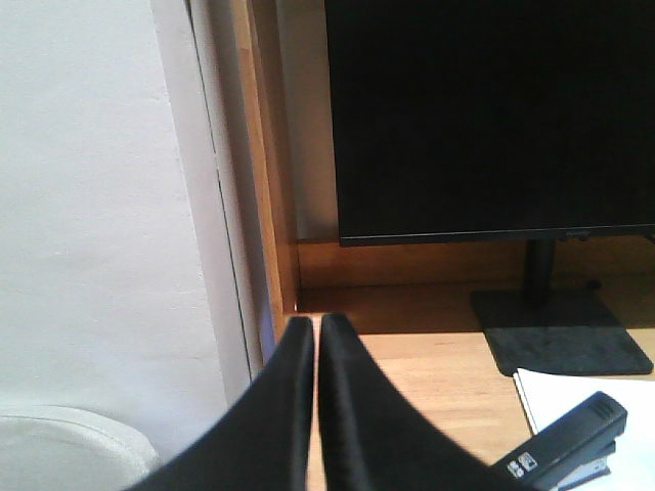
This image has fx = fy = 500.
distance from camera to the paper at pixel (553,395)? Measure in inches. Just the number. 21.7
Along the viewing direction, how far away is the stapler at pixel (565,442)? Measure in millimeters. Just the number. 424
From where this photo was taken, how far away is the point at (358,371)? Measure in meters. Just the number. 0.088
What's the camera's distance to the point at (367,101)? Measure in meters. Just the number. 0.528
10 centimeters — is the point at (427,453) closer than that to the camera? Yes.
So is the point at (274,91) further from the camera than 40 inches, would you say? No.
